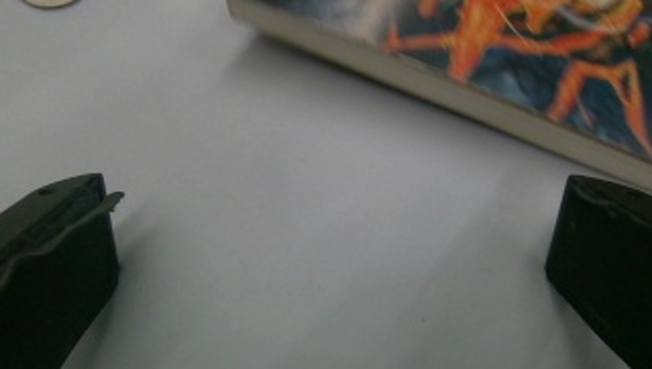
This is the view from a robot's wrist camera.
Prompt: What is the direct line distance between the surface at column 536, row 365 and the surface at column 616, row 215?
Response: 0.036 metres.

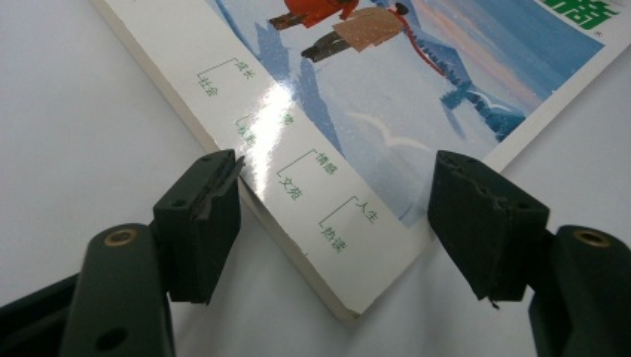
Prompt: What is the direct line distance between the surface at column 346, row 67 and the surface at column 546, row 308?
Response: 0.103 metres.

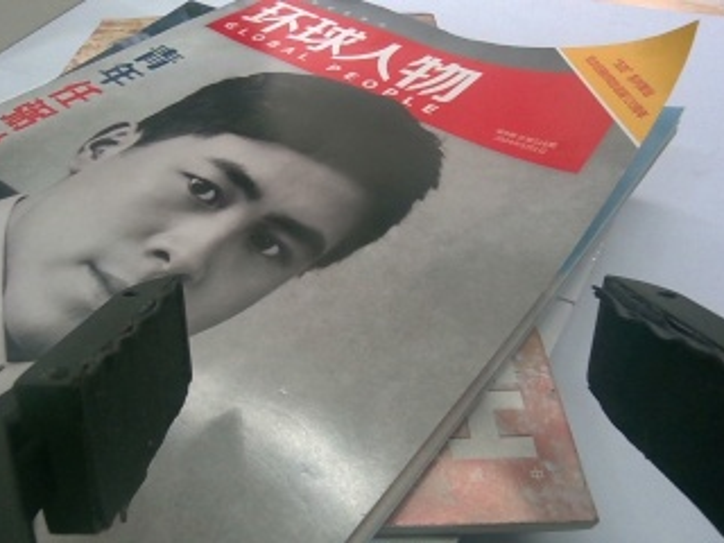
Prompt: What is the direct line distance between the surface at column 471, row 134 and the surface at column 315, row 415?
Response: 0.117 metres.

